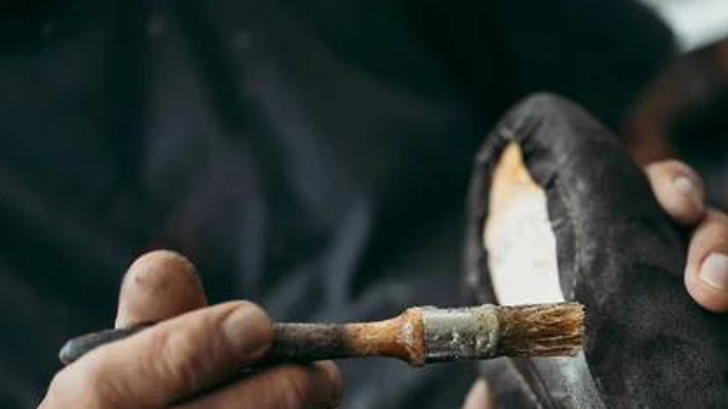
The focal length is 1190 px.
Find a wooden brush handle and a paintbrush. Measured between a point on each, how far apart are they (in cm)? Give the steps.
Wooden brush handle: pixel (303, 339), depth ≈ 35.5 cm
Paintbrush: pixel (410, 334), depth ≈ 35.0 cm
Difference across the image ≈ 3.2 cm
Depth difference = 35.5 − 35.0 = 0.5 cm
Distance = √(difference across the image² + depth difference²) = √(3.2² + 0.5²) = 3.2 cm
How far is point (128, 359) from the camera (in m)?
0.33
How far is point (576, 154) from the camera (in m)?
0.41
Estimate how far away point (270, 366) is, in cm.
35.7
